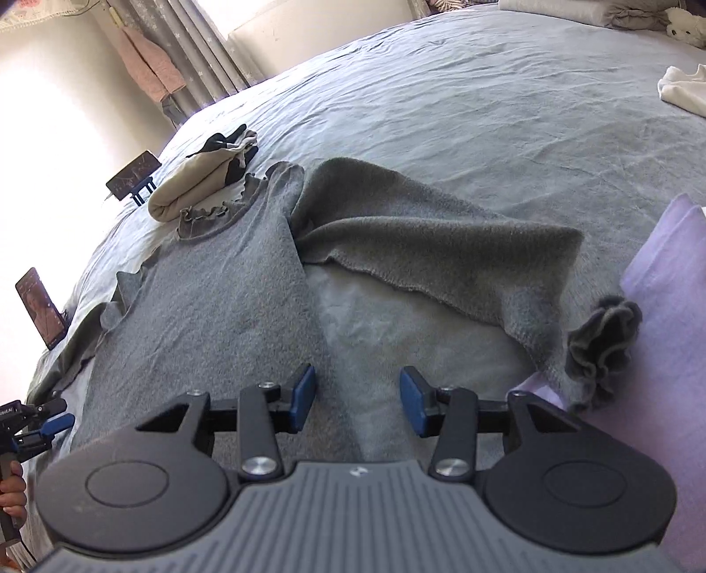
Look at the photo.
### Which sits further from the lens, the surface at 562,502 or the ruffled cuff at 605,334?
ruffled cuff at 605,334

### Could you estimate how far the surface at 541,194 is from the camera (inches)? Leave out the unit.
7.8

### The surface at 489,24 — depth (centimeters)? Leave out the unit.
62.4

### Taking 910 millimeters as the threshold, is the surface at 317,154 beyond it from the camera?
no

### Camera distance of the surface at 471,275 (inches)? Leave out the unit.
6.6

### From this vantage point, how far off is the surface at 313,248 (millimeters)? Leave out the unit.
245

